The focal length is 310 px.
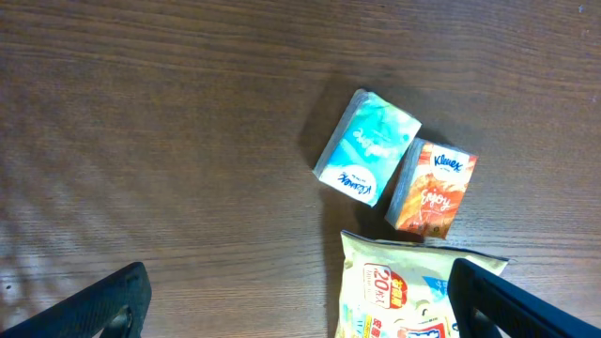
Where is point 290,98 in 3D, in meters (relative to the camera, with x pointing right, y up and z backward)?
(-0.008, 0.055, -0.234)

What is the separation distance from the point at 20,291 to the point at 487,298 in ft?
1.019

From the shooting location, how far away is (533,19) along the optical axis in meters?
0.253

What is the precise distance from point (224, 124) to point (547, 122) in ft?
0.952

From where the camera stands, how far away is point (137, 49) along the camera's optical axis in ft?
0.682

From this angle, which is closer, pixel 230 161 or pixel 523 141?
pixel 230 161

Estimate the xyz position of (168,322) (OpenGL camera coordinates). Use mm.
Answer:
(-114, -131, -259)

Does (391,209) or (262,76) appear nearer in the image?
(262,76)

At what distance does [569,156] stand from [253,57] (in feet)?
1.021

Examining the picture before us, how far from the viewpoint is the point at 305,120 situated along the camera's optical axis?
239mm

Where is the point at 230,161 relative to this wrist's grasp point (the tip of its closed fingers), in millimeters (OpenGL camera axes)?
(-54, 41, -141)

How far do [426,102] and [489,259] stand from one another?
0.137 metres

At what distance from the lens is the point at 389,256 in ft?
0.791

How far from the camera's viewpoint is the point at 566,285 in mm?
331

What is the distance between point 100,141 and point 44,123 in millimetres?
36

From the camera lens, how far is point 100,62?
206 millimetres

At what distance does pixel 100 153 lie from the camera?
219 mm

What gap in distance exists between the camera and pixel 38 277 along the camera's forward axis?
0.231 metres

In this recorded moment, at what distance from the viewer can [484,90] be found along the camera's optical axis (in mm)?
261

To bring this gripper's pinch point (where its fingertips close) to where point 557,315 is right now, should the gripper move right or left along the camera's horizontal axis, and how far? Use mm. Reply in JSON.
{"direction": "right", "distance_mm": 52}

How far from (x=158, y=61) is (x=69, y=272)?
177mm

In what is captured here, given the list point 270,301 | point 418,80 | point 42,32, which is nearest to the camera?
point 42,32

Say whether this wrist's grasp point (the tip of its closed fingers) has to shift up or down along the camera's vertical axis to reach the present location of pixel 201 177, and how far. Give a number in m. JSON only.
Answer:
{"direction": "up", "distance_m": 0.028}

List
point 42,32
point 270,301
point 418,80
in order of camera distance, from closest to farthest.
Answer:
point 42,32
point 418,80
point 270,301

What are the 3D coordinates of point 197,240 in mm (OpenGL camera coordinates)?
(-84, -57, -247)

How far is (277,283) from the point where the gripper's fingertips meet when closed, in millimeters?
186

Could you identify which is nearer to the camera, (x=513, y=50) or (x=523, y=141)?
(x=513, y=50)
